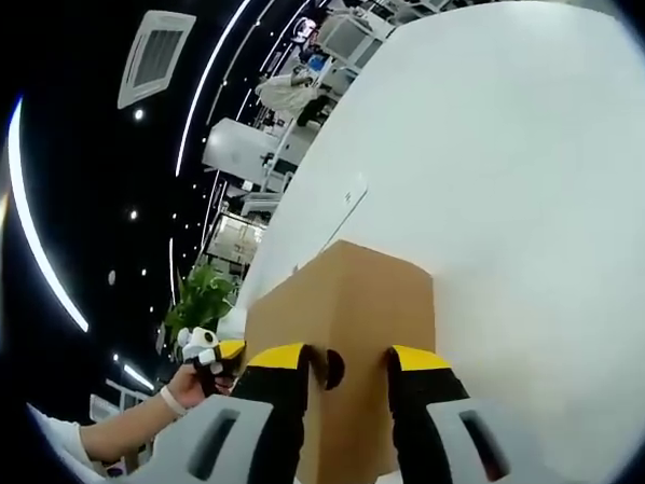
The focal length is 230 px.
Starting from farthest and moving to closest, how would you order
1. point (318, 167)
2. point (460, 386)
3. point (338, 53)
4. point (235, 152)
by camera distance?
1. point (235, 152)
2. point (338, 53)
3. point (318, 167)
4. point (460, 386)

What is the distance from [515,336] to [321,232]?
35.2 centimetres

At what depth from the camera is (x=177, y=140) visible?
369.8 centimetres

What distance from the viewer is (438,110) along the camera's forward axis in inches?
8.46

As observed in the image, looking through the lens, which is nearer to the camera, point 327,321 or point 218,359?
point 327,321

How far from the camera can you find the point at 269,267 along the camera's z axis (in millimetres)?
737

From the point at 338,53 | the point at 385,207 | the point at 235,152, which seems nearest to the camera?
the point at 385,207

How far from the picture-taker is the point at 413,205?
0.216 metres

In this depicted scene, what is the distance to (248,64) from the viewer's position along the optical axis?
145.35 inches

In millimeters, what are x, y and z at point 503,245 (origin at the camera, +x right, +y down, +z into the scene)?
(121, 2, 118)

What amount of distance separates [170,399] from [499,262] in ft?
1.784

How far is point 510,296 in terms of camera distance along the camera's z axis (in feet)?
0.335

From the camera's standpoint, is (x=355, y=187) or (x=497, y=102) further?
(x=355, y=187)

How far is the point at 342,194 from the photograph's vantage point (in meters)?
0.384

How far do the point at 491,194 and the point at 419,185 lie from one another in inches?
3.47

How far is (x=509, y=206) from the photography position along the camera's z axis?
0.119 metres

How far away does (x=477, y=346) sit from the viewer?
0.111 meters

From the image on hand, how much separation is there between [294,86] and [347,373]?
2.465 m

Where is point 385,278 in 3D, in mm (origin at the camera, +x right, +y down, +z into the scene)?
(39, 23, 136)

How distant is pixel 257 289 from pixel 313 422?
0.770 m

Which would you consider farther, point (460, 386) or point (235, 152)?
point (235, 152)

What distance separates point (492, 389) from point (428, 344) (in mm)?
59

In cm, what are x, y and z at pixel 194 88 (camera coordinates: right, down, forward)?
(-257.5, -301.2, 319.0)
